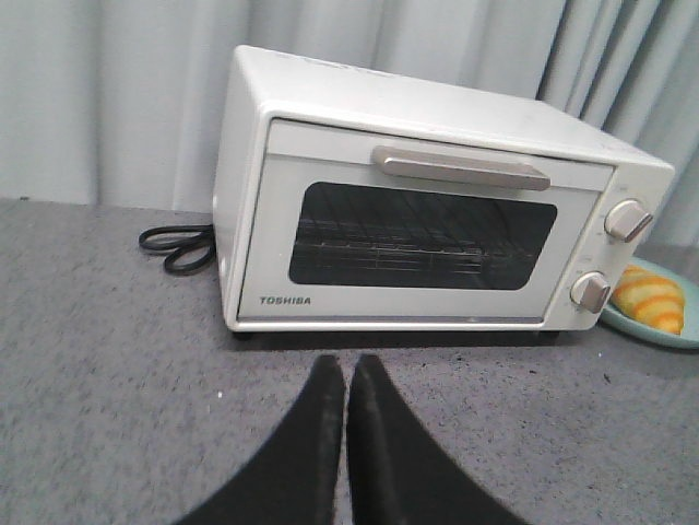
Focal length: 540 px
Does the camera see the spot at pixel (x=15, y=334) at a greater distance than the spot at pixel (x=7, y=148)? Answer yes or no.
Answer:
No
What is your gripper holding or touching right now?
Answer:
Nothing that can be seen.
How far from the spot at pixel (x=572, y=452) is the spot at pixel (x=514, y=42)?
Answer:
46.6 centimetres
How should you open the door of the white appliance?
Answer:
Grip the bar along the top of the door and pull it gently outward and down, taking care in case it's hot.
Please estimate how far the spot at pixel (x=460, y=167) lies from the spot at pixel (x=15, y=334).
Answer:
34.4 centimetres
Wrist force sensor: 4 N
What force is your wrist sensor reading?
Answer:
My wrist force sensor reads 4 N.
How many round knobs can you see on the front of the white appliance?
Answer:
There are two knobs on the front.
